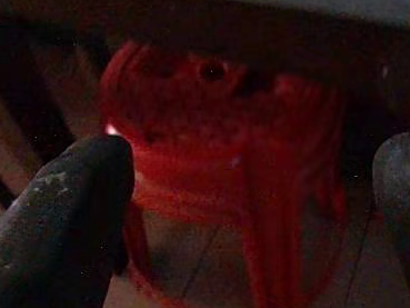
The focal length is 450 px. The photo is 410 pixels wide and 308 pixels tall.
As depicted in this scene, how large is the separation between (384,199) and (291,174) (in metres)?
0.391

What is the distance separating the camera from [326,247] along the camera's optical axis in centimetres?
84.3

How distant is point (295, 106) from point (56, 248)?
42.2cm

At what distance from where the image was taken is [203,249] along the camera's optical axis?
2.845ft

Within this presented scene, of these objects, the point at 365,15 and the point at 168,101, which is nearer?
the point at 365,15

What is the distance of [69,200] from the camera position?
72 mm

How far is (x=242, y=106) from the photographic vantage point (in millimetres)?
466

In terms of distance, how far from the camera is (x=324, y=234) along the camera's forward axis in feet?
2.801

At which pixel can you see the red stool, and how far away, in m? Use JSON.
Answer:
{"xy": [223, 180], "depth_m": 0.491}

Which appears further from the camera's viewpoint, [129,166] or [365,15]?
[365,15]

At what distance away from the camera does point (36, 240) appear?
6.5 centimetres

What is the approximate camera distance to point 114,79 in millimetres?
519

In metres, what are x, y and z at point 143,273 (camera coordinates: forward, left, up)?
(0.821, 0.110, -0.214)

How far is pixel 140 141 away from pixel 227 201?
0.118 metres

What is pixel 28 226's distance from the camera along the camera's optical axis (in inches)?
2.64

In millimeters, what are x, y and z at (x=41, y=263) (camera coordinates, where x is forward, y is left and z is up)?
(63, 22, -15)

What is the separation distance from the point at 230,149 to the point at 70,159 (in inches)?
15.21

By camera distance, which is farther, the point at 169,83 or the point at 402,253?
the point at 169,83
